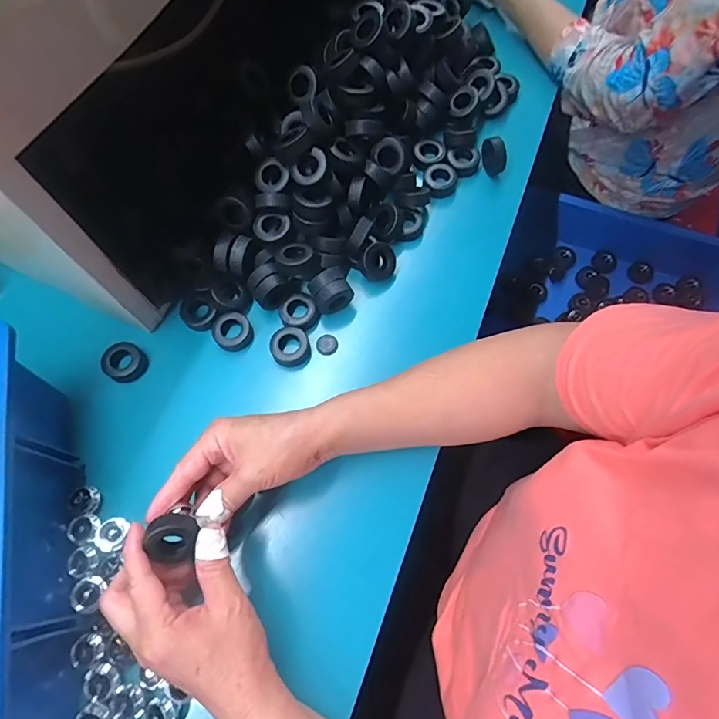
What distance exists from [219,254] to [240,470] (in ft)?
0.727

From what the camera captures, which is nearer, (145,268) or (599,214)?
(145,268)

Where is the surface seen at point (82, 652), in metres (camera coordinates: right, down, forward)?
(-0.212, 0.224, 0.356)

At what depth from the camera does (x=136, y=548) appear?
32.7cm

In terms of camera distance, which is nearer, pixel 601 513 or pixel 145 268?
pixel 601 513

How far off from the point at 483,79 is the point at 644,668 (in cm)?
63.0

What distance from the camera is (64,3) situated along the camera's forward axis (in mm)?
271

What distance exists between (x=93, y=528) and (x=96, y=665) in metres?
0.100

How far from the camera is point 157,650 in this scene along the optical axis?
0.962ft

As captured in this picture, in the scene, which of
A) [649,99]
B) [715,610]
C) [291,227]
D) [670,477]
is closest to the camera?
[715,610]

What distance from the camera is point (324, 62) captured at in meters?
0.517

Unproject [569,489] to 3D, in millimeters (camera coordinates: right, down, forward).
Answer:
(138, 86, 306)

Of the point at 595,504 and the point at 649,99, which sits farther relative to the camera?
the point at 649,99

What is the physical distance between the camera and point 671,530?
0.765 ft

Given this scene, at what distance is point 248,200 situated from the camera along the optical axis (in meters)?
0.472

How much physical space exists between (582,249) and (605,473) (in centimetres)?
68.7

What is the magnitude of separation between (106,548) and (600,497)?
0.375m

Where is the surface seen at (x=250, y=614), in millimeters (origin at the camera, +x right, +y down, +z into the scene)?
(-76, 177, 323)

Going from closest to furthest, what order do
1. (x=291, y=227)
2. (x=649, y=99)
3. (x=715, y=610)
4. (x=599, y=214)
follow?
(x=715, y=610)
(x=291, y=227)
(x=649, y=99)
(x=599, y=214)

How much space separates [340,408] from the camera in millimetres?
372

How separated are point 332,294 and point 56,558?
318 mm

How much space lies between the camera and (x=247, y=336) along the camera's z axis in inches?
18.08

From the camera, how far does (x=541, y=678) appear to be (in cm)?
25.9
